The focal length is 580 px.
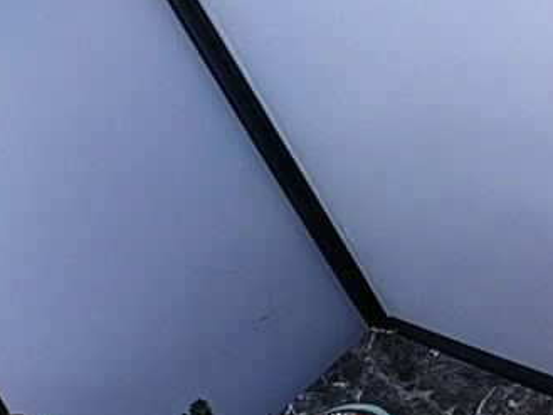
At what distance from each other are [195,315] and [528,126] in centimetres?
55.1

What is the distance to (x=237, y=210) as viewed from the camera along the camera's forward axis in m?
0.844

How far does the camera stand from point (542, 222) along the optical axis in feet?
1.591

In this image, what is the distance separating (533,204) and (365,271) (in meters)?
0.435

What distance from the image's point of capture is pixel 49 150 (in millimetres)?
718

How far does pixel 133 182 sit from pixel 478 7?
0.520 meters

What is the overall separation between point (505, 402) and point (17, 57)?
0.742 meters

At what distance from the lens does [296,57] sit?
670 millimetres

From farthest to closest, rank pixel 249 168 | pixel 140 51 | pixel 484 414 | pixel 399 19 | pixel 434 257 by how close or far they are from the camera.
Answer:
1. pixel 249 168
2. pixel 140 51
3. pixel 434 257
4. pixel 484 414
5. pixel 399 19

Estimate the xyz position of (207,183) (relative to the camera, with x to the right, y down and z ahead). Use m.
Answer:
(-0.098, -0.034, 0.820)

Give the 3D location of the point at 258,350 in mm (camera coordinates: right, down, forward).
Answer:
(-30, 219, 869)

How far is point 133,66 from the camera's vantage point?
76.1 cm

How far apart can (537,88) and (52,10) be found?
607mm

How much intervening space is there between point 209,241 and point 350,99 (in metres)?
0.313

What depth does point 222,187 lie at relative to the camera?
83.0cm

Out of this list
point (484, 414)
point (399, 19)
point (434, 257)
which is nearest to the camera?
point (399, 19)

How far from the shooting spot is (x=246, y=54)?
2.515 feet

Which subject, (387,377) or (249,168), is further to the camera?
(249,168)

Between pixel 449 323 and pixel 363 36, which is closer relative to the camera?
pixel 363 36

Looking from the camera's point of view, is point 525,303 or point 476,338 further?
point 476,338

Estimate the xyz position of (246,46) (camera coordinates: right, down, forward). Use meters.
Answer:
(-0.043, -0.215, 0.750)

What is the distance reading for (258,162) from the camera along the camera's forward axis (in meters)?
0.852

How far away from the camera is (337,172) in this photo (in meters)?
0.768
